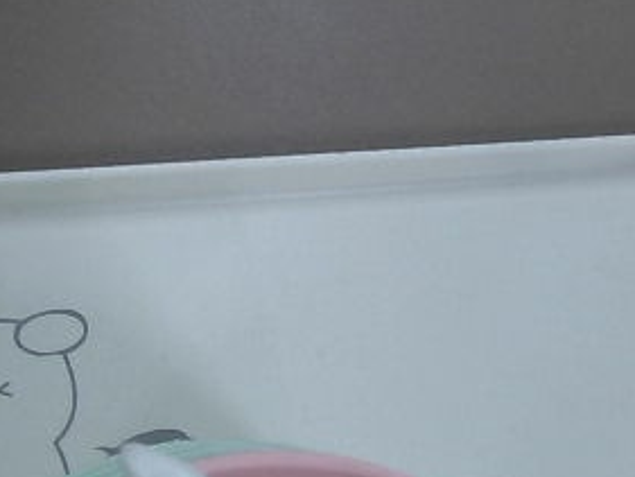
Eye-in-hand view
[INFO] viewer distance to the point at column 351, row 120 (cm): 32.7
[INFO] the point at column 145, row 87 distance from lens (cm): 30.8
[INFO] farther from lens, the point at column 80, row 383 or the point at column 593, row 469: point at column 593, row 469
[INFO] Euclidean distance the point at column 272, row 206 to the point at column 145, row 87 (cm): 5.1
